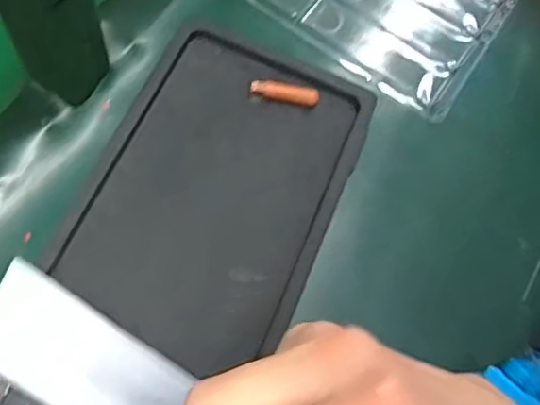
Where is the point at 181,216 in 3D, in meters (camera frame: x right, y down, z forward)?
(-0.060, 0.009, 0.382)

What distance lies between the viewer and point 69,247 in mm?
357

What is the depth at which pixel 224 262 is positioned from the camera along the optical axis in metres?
0.37

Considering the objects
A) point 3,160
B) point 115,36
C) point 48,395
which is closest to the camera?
point 48,395

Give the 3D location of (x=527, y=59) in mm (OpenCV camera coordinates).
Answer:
(205, -117, 474)

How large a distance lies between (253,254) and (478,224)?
166 millimetres

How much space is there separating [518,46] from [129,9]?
315 millimetres

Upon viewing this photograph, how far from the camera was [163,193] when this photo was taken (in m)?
0.39

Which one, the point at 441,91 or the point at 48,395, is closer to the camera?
the point at 48,395

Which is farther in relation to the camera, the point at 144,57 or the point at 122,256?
the point at 144,57

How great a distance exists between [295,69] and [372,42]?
0.237 feet

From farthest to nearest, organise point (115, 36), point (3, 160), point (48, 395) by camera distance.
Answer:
point (115, 36) > point (3, 160) > point (48, 395)

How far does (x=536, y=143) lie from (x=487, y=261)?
109mm

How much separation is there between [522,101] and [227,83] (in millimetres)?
231

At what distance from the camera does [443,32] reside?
1.533ft

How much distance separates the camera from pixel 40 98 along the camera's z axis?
0.39 meters

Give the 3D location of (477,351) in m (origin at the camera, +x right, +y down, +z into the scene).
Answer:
(0.138, 0.099, 0.413)

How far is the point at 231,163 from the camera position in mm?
401

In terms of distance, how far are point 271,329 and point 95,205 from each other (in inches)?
5.45

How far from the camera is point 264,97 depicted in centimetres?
41.7

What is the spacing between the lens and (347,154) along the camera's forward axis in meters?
0.41

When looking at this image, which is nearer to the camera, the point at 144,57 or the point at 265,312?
the point at 265,312

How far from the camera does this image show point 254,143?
0.41 metres
